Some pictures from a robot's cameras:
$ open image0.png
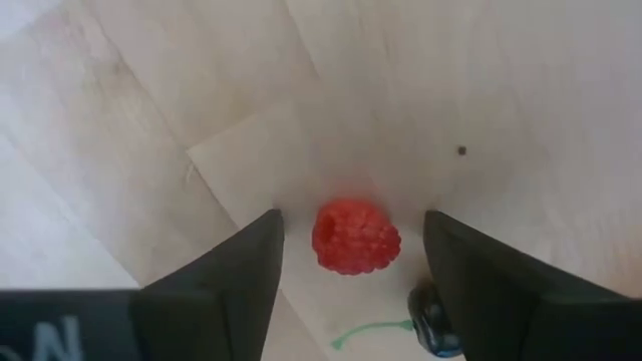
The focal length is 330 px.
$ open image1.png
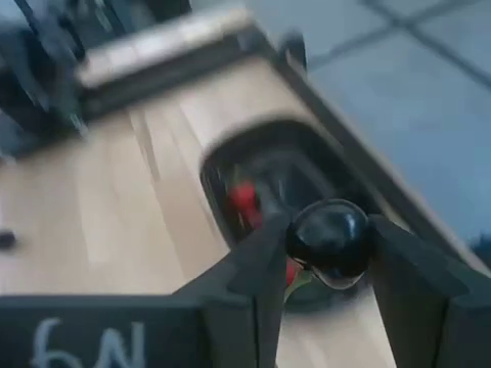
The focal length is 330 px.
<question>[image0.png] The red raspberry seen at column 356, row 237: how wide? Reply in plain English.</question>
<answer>It's about 2.2 cm across.</answer>
